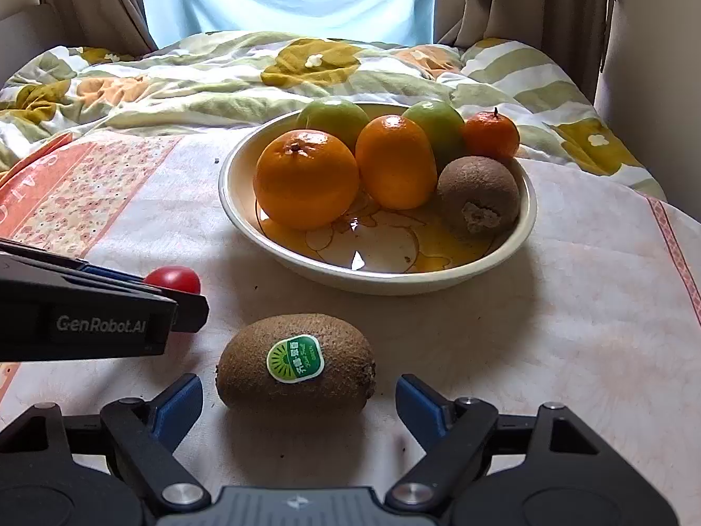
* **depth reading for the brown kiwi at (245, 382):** 14.7 cm
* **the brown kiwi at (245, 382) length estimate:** 6.3 cm
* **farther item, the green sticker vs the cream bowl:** the cream bowl
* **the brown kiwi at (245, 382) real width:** 4.0 cm
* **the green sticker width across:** 2.1 cm
